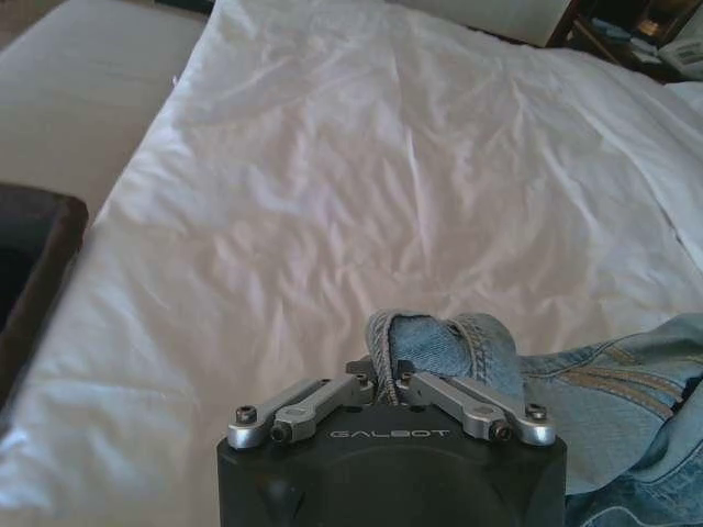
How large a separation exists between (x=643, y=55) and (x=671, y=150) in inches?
50.21

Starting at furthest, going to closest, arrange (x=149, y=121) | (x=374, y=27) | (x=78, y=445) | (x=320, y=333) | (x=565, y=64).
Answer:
(x=565, y=64)
(x=374, y=27)
(x=149, y=121)
(x=320, y=333)
(x=78, y=445)

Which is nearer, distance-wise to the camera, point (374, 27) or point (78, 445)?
point (78, 445)

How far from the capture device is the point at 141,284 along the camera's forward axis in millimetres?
470

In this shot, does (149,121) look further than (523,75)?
No

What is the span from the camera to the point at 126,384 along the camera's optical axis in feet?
1.314

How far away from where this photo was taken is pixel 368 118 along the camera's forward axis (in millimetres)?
866

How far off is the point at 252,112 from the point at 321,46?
15.81 inches

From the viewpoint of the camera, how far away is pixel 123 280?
18.34 inches

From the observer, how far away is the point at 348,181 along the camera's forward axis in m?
0.717

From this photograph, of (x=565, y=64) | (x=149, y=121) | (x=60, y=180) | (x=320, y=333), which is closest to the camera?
(x=320, y=333)

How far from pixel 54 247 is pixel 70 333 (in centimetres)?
10.4

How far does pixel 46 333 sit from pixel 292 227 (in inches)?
12.76

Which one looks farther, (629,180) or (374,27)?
(374,27)

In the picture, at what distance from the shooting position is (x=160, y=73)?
3.639 feet

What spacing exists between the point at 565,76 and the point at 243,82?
111.3 cm

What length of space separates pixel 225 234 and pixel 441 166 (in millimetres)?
448

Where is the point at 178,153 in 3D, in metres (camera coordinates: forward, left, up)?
(0.638, 0.258, 0.172)

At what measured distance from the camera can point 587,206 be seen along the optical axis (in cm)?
88.1

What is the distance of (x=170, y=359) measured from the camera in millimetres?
432

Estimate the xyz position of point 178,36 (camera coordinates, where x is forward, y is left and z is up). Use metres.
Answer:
(1.253, 0.508, 0.679)

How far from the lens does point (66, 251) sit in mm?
465

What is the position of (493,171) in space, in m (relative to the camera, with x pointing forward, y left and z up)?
(0.867, -0.283, 0.196)
